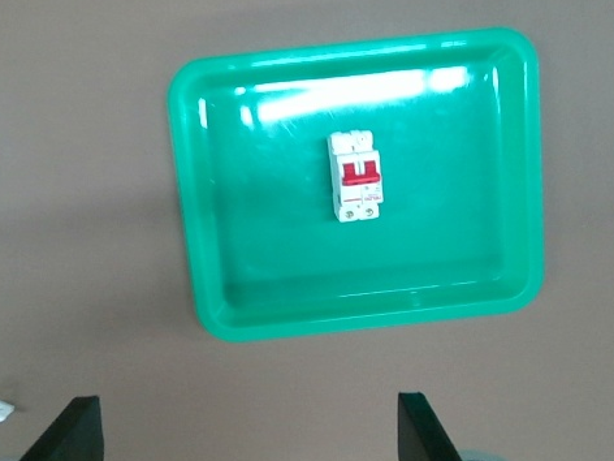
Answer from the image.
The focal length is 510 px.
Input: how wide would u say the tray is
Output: 334 mm
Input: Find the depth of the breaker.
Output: 419 mm
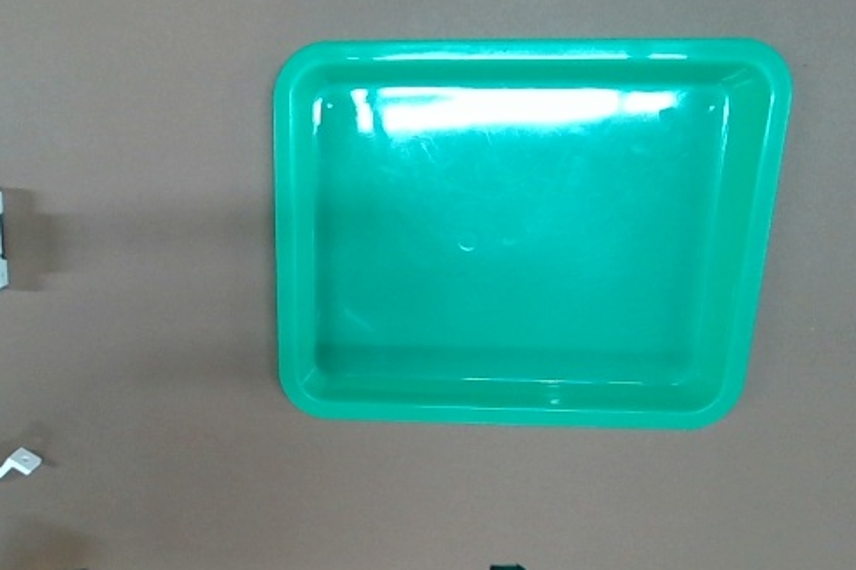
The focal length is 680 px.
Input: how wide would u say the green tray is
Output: 332 mm
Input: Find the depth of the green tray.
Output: 475 mm
